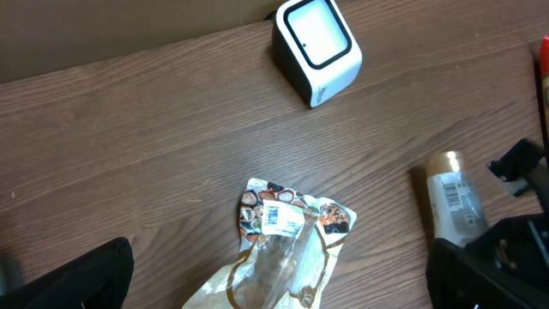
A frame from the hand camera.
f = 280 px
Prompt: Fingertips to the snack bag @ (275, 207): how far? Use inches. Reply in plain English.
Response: I estimate 9.4 in.

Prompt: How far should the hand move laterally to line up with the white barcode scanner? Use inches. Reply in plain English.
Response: Close to 2.0 in right.

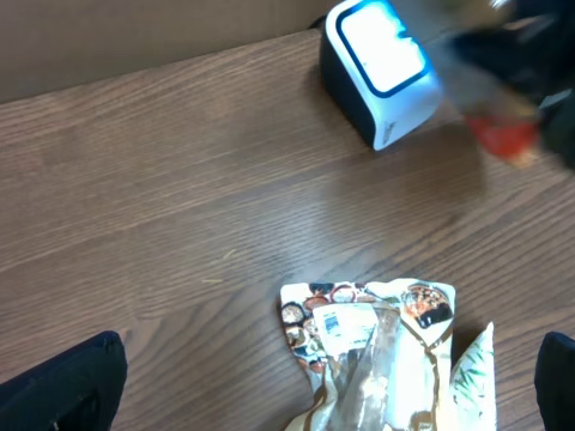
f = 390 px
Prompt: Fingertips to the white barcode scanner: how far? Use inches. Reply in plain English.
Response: I estimate 11.9 in.

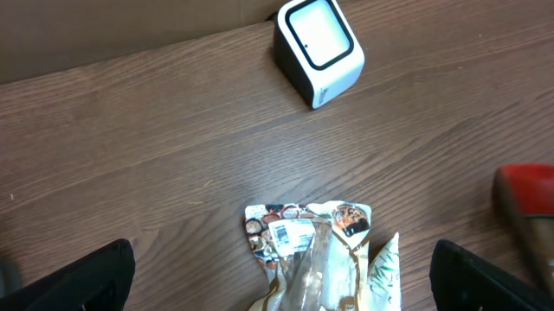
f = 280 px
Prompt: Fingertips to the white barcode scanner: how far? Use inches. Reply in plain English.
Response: I estimate 12.1 in.

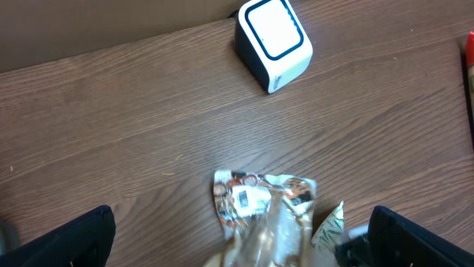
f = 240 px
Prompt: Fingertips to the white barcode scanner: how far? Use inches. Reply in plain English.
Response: I estimate 12.1 in.

